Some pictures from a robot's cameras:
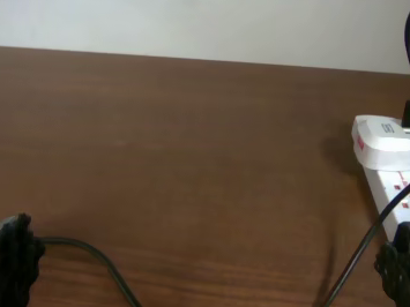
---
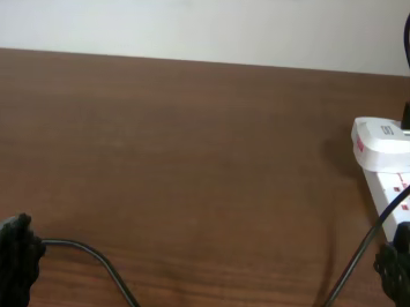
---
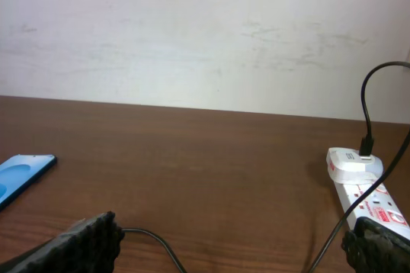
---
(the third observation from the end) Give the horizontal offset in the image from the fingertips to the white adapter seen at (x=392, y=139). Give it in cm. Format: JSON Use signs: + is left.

{"left_cm": -16}

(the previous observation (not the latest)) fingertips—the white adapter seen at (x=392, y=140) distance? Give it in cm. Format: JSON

{"value_cm": 30}

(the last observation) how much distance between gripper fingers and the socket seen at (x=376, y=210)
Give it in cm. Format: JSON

{"value_cm": 28}

